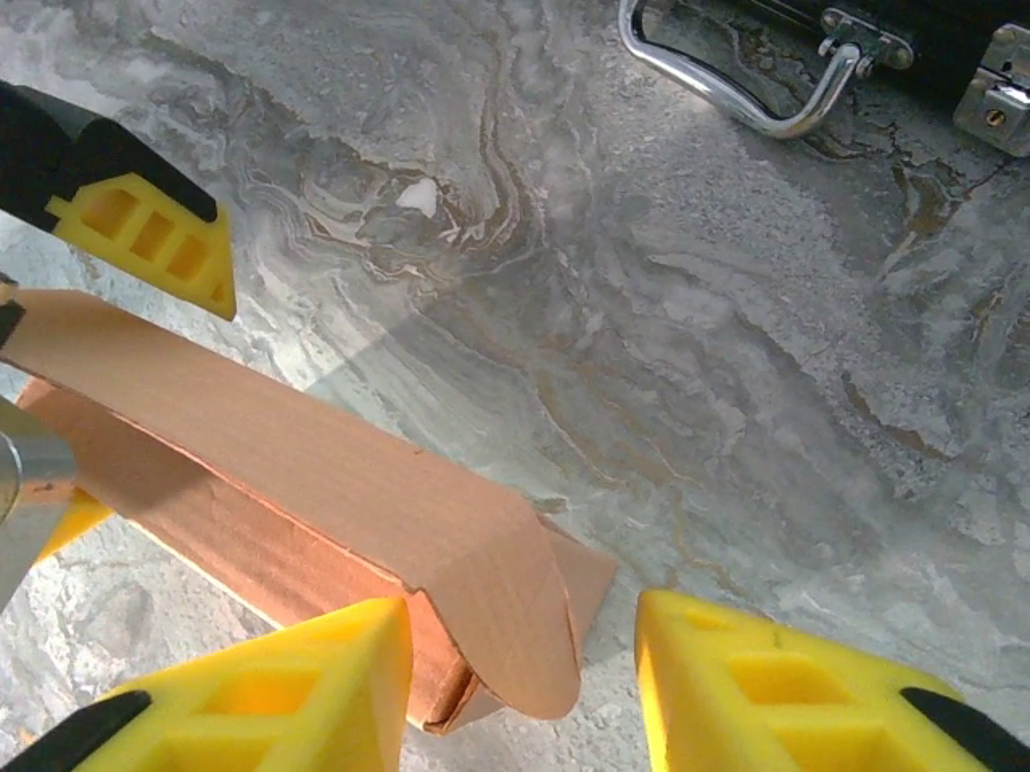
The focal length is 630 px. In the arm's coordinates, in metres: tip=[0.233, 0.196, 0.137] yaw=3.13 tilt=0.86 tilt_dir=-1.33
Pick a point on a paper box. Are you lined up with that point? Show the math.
Paper box: at (322, 483)
Spot straight below the gripper: (631, 631)
Offset right in the picture ≈ -0.035 m
Offset up in the picture ≈ 0.024 m
Picture right, in the arm's axes = (cos(yaw), sin(yaw)) = (cos(3.13), sin(3.13)) = (-1.000, 0.012)
Picture up, in the arm's axes = (-sin(yaw), cos(yaw)) = (-0.012, -1.000)
Move = offset right × picture right + offset up × picture up = -0.035 × (-1.000, 0.012) + 0.024 × (-0.012, -1.000) = (0.035, -0.024) m
Goal = tip + move = (0.233, 0.196) + (0.035, -0.024) = (0.268, 0.172) m
Length of the move = √(0.035² + (-0.024)²) = 0.042 m
Lined up (within 0.02 m)? 0.042 ≥ 0.02, so no
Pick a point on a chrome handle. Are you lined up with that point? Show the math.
Chrome handle: at (741, 89)
Spot straight below the gripper: (631, 631)
Offset right in the picture ≈ 0.062 m
Offset up in the picture ≈ 0.193 m
Picture right, in the arm's axes = (cos(yaw), sin(yaw)) = (cos(3.13), sin(3.13)) = (-1.000, 0.012)
Picture up, in the arm's axes = (-sin(yaw), cos(yaw)) = (-0.012, -1.000)
Move = offset right × picture right + offset up × picture up = 0.062 × (-1.000, 0.012) + 0.193 × (-0.012, -1.000) = (-0.064, -0.192) m
Goal = tip + move = (0.233, 0.196) + (-0.064, -0.192) = (0.169, 0.004) m
Length of the move = √((-0.064)² + (-0.192)²) = 0.202 m
Lined up (within 0.02 m)? 0.202 ≥ 0.02, so no
